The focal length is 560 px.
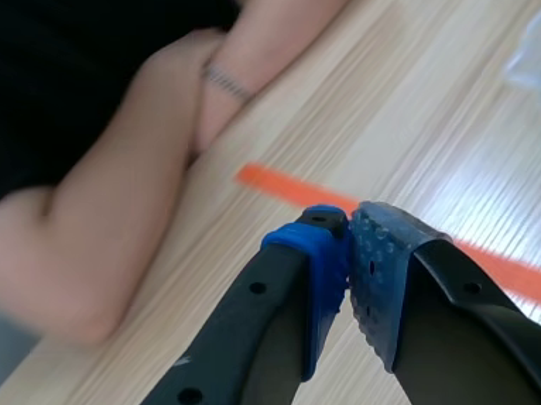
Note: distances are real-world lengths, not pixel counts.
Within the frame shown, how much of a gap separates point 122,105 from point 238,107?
0.10m

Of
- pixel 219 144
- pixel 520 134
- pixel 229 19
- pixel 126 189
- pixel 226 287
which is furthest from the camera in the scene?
pixel 229 19

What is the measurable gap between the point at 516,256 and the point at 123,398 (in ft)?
0.89

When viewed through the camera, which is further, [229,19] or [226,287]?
[229,19]

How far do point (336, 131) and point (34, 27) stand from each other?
26.9 cm

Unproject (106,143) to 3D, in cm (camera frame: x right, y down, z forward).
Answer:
(-13.1, -4.8, 45.3)

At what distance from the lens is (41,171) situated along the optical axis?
16.91 inches

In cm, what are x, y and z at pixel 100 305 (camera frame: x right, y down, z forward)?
(-12.2, 7.5, 40.8)

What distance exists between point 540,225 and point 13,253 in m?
0.34

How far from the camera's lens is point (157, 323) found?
1.345 ft

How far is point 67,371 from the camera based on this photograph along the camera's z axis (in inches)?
16.83

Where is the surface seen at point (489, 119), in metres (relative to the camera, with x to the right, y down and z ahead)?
(0.148, -0.057, 0.368)

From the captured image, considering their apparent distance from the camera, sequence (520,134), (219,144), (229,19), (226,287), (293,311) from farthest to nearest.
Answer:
1. (229,19)
2. (219,144)
3. (226,287)
4. (520,134)
5. (293,311)

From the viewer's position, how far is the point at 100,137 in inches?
18.37

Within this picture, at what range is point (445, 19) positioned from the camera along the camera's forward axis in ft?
1.51

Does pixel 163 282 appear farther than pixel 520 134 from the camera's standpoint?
Yes

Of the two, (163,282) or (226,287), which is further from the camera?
(163,282)

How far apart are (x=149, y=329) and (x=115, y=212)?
90mm

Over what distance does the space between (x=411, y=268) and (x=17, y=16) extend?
0.47 meters

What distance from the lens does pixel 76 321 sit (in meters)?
0.40

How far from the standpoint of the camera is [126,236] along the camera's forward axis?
0.42m

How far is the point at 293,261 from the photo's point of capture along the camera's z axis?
0.310 feet

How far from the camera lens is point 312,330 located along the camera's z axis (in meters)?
0.10
